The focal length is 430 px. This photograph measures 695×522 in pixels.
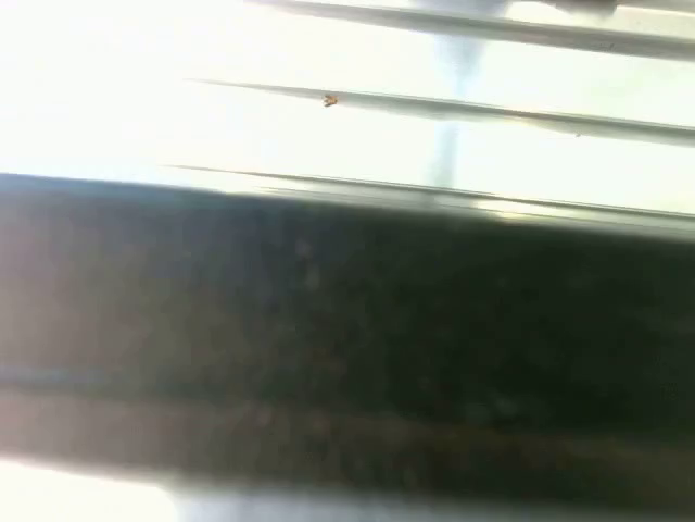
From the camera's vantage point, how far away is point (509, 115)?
196 mm

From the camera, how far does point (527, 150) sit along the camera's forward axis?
196 mm

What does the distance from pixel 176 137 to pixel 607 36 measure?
203 millimetres

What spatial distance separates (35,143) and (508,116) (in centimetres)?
21.5

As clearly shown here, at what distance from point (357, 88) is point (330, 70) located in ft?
0.05

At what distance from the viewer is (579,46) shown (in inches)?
7.71

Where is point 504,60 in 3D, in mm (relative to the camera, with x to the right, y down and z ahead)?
(73, -94, 196)

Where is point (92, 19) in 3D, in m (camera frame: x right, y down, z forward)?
(-0.114, -0.112, 0.193)

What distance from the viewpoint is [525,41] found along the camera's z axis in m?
0.20

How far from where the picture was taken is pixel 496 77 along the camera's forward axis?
0.20 metres

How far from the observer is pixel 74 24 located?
0.19 meters

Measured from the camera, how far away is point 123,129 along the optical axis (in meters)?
0.19

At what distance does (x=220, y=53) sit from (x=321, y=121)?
0.06m

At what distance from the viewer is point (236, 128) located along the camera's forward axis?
19.5 cm

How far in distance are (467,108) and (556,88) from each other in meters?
0.04

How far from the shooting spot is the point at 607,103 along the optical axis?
19.5 cm

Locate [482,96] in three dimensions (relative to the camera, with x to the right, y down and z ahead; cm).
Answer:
(6.3, -7.7, 19.5)
